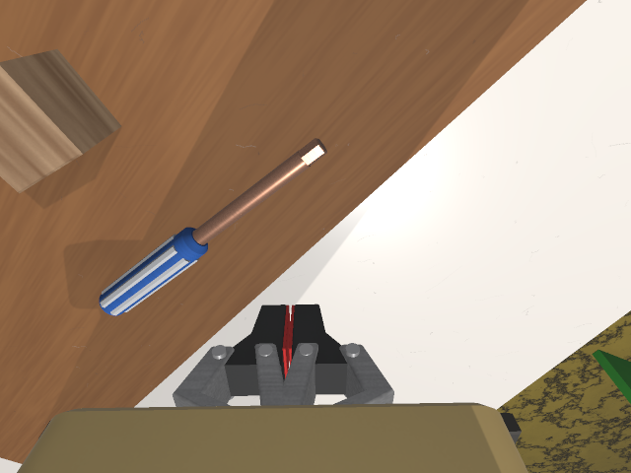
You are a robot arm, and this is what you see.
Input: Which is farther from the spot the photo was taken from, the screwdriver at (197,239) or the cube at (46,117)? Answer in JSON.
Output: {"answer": "screwdriver"}
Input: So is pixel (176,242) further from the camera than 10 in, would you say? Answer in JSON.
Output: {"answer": false}
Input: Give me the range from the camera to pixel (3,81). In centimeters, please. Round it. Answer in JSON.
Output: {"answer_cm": 12}
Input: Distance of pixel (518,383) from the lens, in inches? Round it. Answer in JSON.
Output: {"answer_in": 11}
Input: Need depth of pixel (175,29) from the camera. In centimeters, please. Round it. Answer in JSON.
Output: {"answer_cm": 14}
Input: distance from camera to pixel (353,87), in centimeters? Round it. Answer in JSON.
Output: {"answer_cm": 15}
